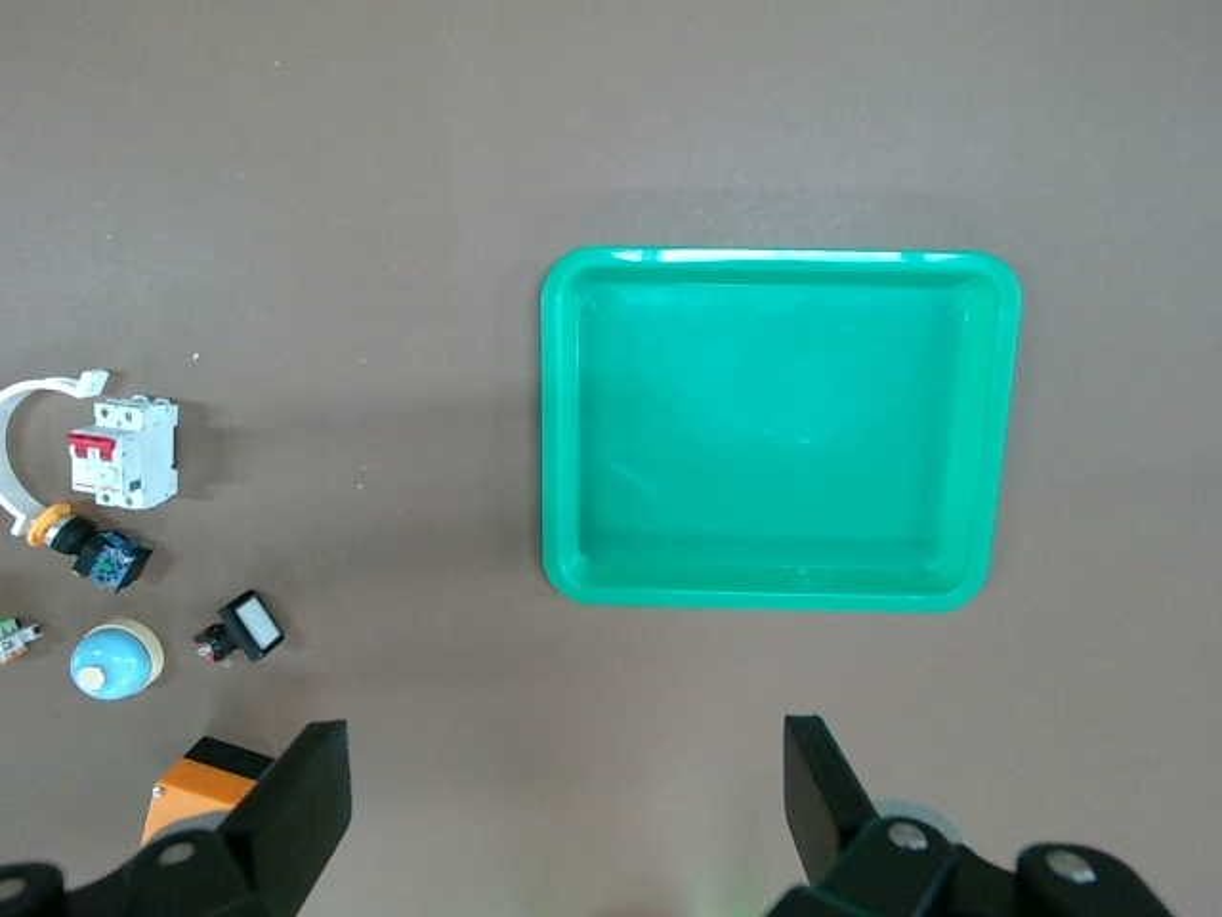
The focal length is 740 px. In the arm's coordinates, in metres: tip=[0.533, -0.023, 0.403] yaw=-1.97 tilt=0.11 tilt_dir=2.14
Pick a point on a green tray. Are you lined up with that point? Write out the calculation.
Green tray: at (783, 255)
Where the gripper would land: (627, 431)
Gap right in the image: about 0.110 m
Gap up in the image: about 0.127 m
Image right, in the arm's axes = (cos(yaw), sin(yaw)) = (cos(-1.97), sin(-1.97)) = (-0.389, -0.921)
Image up, in the arm's axes = (-sin(yaw), cos(yaw)) = (0.921, -0.389)
Move = gap right * image right + gap up * image up = 0.110 * (-0.389, -0.921) + 0.127 * (0.921, -0.389) = (0.074, -0.151) m
Target = tip + move = (0.533, -0.023) + (0.074, -0.151) = (0.607, -0.174) m
Distance to move = sqrt(0.074^2 + (-0.151)^2) = 0.168 m
Lined up (within 0.02 m)? 0.168 >= 0.02, so no
